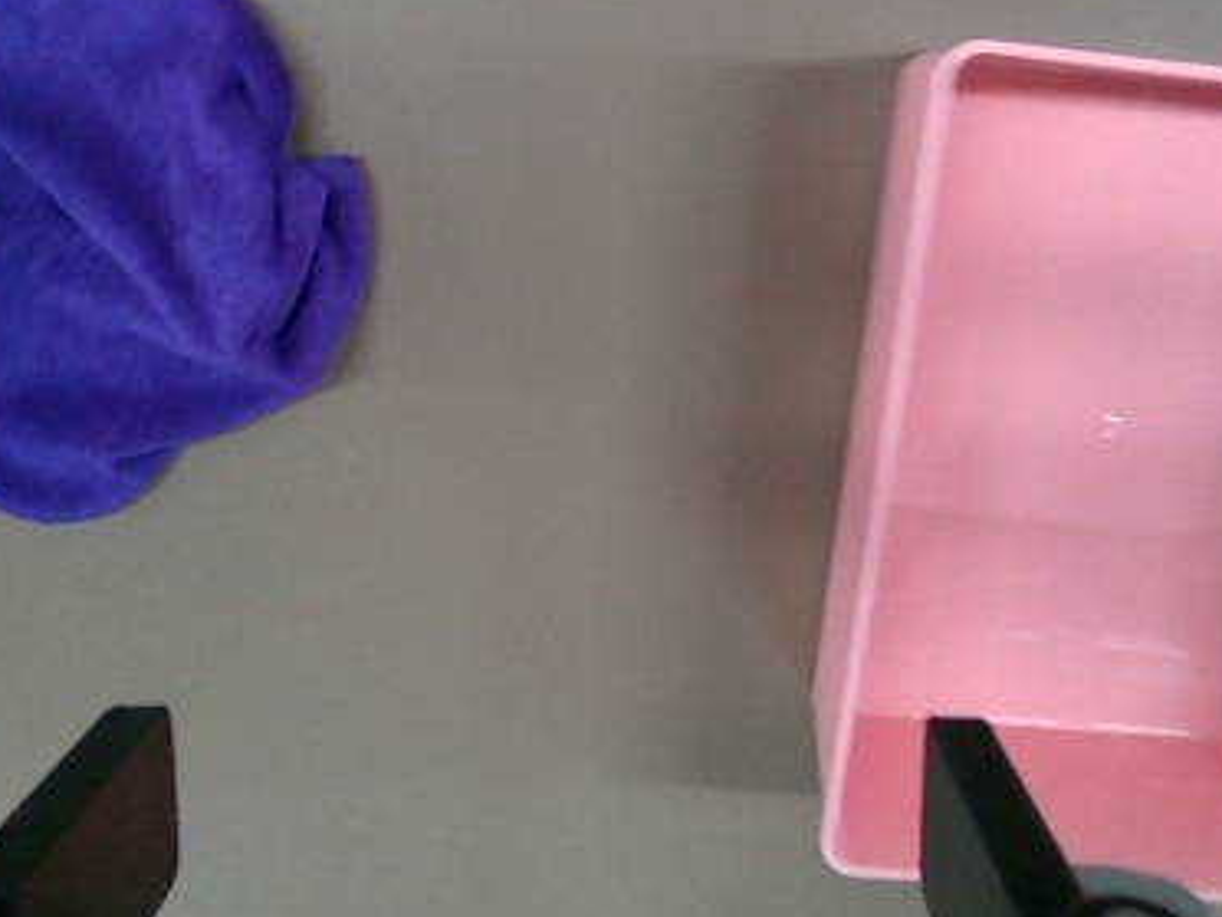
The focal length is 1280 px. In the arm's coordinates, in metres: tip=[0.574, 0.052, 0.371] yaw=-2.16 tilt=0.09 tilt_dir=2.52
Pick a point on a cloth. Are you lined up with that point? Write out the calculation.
Cloth: pixel (113, 258)
Going straight down, the gripper lands at: (612, 231)
Gap right in the image ≈ -0.198 m
Gap up in the image ≈ -0.004 m
Image right, in the arm's axes = (cos(yaw), sin(yaw)) = (cos(-2.16), sin(-2.16)) = (-0.556, -0.831)
Image up, in the arm's axes = (-sin(yaw), cos(yaw)) = (0.831, -0.556)
Move = gap right · image right + gap up · image up = -0.198 · (-0.556, -0.831) + (-0.004) · (0.831, -0.556) = (0.107, 0.167) m
Target = tip + move = (0.574, 0.052) + (0.107, 0.167) = (0.681, 0.219) m
Distance to move = √(0.107² + 0.167²) = 0.198 m
Lined up (within 0.02 m)? 0.198 ≥ 0.02, so no
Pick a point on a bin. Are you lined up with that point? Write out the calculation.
Bin: pixel (885, 471)
Going straight down, the gripper lands at: (612, 231)
Gap right in the image ≈ 0.099 m
Gap up in the image ≈ -0.073 m
Image right, in the arm's axes = (cos(yaw), sin(yaw)) = (cos(-2.16), sin(-2.16)) = (-0.556, -0.831)
Image up, in the arm's axes = (-sin(yaw), cos(yaw)) = (0.831, -0.556)
Move = gap right · image right + gap up · image up = 0.099 · (-0.556, -0.831) + (-0.073) · (0.831, -0.556) = (-0.116, -0.042) m
Target = tip + move = (0.574, 0.052) + (-0.116, -0.042) = (0.458, 0.010) m
Distance to move = √((-0.116)² + (-0.042)²) = 0.123 m
Lined up (within 0.02 m)? 0.123 ≥ 0.02, so no
